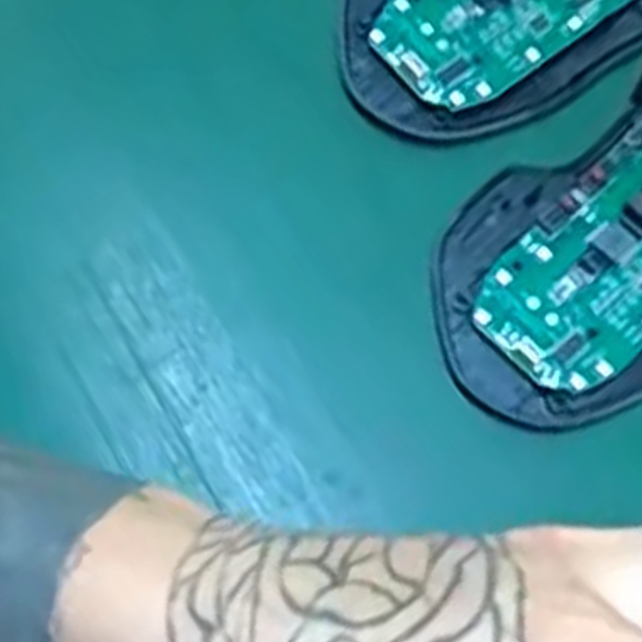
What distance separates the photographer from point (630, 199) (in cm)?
34.3

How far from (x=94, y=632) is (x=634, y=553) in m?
0.10

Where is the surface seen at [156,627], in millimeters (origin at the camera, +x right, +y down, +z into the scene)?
(-31, 58, 219)

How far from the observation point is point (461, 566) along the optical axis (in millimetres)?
223

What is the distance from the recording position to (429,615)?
0.698 feet

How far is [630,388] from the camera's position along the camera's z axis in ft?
1.08

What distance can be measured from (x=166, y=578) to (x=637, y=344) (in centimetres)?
16.4

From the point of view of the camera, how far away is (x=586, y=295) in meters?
0.34

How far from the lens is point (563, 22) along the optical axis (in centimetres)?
36.8

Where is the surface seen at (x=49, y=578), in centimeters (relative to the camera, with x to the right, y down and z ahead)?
(-5.3, 5.0, 22.5)

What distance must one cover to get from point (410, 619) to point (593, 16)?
0.738 ft

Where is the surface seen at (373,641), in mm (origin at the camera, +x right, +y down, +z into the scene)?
(10, 58, 212)

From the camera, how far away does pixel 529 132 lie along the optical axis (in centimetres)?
36.0

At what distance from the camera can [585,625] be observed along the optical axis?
0.675 feet

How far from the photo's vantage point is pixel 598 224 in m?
0.34
